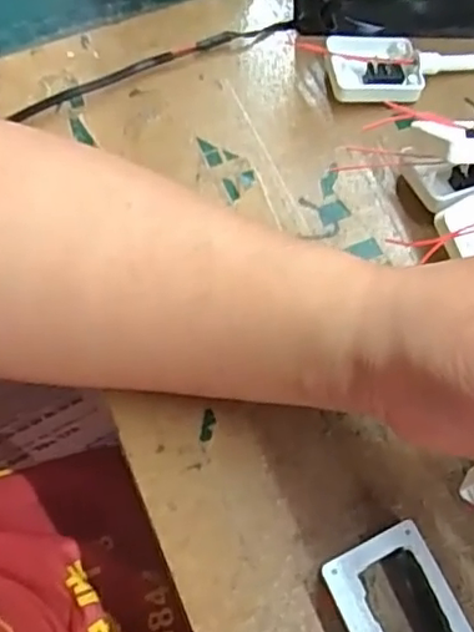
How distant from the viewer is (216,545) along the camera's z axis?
0.28 metres

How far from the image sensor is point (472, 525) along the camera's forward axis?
277mm

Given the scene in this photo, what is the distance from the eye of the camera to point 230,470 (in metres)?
0.30

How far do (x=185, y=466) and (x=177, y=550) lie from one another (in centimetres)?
3.2

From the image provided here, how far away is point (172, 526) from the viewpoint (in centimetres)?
29.0

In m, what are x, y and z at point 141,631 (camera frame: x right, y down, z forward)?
(-0.046, 0.161, 0.378)

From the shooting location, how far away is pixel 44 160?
279mm

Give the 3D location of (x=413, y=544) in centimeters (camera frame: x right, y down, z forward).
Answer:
(6.7, 8.6, 26.3)

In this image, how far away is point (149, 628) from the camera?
0.38 meters

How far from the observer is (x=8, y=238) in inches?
10.23

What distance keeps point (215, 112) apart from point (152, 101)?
0.03 meters

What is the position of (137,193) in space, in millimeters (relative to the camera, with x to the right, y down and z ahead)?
(-35, -46, 270)

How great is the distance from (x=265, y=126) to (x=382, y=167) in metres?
0.07

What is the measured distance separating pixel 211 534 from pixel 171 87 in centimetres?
22.8

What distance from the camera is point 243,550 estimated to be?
283mm

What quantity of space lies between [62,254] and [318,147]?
155 mm

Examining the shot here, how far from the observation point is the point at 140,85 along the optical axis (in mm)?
378

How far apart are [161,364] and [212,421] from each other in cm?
5.0
